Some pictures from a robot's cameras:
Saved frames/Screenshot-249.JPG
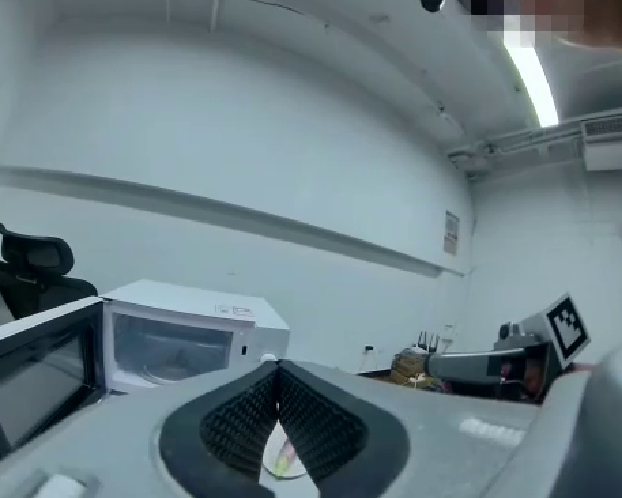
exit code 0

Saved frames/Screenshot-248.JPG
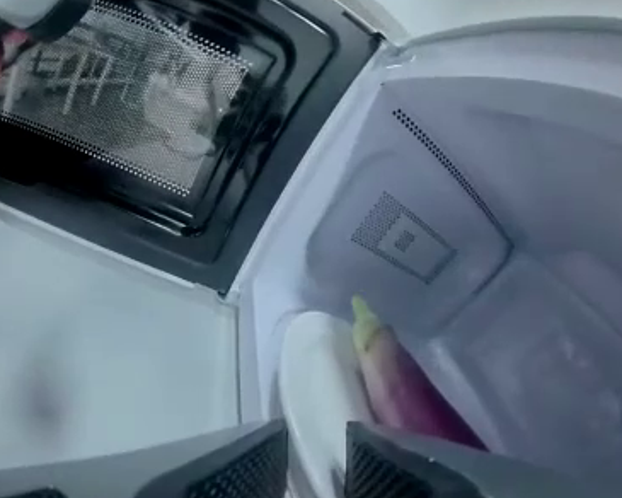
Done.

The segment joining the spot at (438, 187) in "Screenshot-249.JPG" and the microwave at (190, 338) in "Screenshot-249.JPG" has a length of 119.6 inches.
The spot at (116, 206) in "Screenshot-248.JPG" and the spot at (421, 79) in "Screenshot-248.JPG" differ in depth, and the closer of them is the spot at (421, 79) in "Screenshot-248.JPG".
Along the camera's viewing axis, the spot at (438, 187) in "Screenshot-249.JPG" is 98.3 inches out.
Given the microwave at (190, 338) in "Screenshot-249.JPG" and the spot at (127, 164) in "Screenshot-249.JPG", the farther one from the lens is the spot at (127, 164) in "Screenshot-249.JPG".
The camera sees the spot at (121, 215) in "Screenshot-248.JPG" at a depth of 7.3 inches.
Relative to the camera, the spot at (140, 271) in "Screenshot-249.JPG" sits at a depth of 45.8 inches.
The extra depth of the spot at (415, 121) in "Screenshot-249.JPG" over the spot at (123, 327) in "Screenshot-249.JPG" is 74.4 inches.
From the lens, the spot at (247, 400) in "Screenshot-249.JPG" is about 2.7 inches away.
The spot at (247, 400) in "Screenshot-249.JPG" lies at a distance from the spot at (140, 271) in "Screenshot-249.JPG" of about 63.3 inches.
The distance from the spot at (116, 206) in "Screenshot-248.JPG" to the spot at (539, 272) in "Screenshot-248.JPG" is 16.7 inches.
